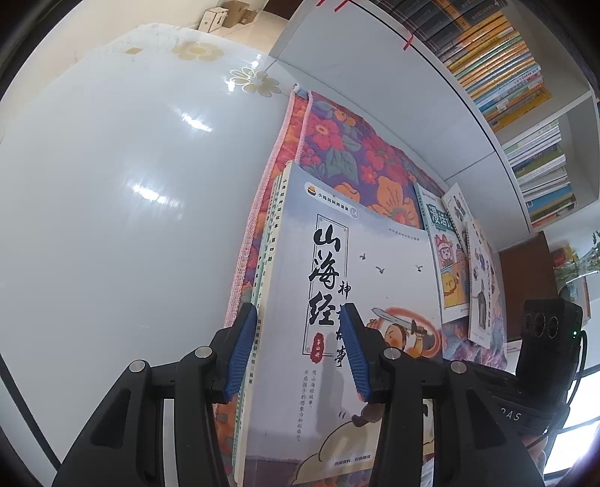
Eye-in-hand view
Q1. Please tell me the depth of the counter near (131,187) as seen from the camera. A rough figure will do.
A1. Roughly 14 cm.

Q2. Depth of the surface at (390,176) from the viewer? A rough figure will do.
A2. Maybe 29 cm.

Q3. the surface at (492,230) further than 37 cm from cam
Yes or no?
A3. Yes

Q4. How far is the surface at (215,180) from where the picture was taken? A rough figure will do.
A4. 18 cm.

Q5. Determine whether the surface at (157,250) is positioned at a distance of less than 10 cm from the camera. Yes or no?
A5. No

